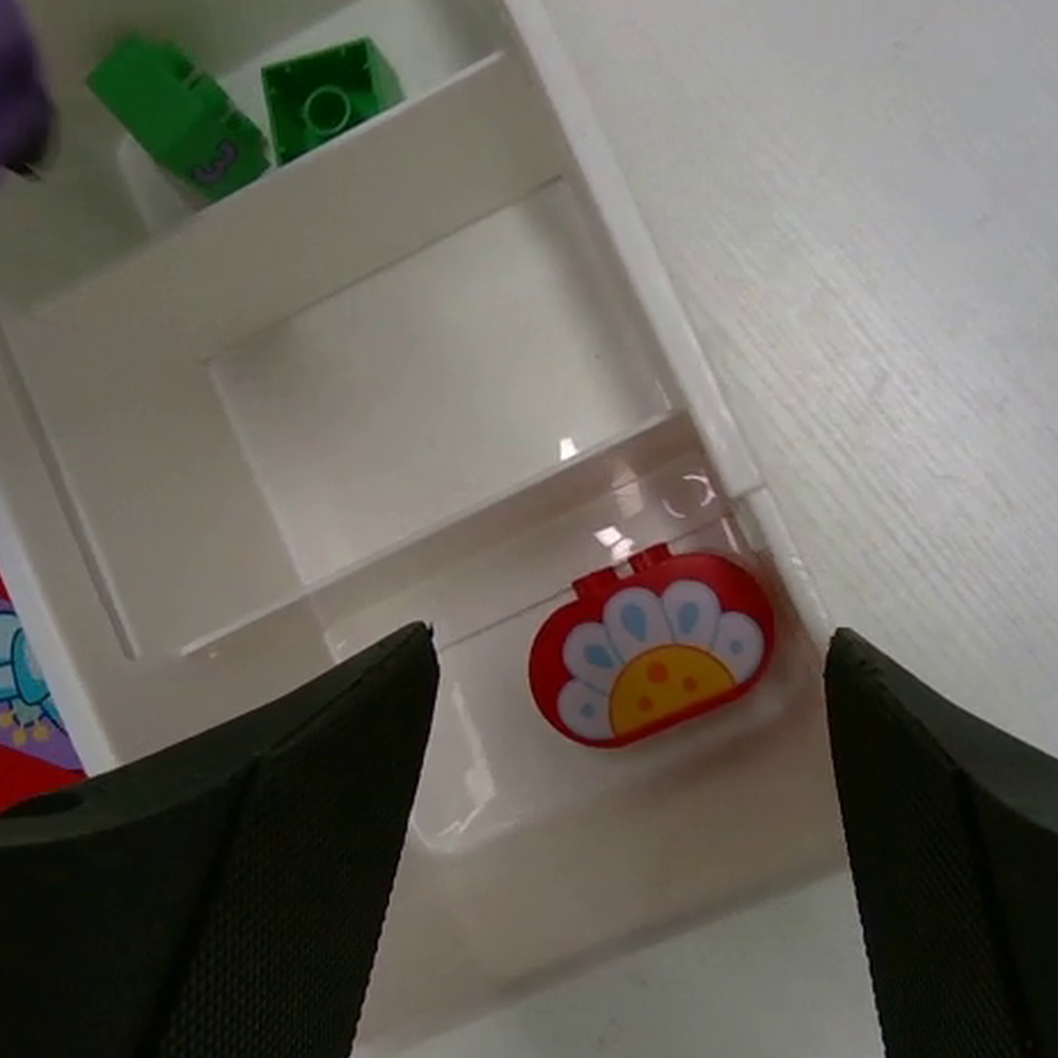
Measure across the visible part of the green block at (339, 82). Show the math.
True size ≈ 3.5 cm
Edge pixels: (270, 117), (385, 60)
Size in the image = √((385 - 270)² + (117 - 60)²) = 128 px
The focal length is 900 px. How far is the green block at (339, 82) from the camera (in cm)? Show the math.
Depth = focal length × true size / size in the image = 900 × 3.5 / 128 = 24.6 cm
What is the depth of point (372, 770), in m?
0.121
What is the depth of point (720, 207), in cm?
25.5
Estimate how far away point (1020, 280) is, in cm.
24.6
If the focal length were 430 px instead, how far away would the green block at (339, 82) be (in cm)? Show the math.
Depth = focal length × true size / size in the image = 430 × 3.5 / 128 = 11.8 cm
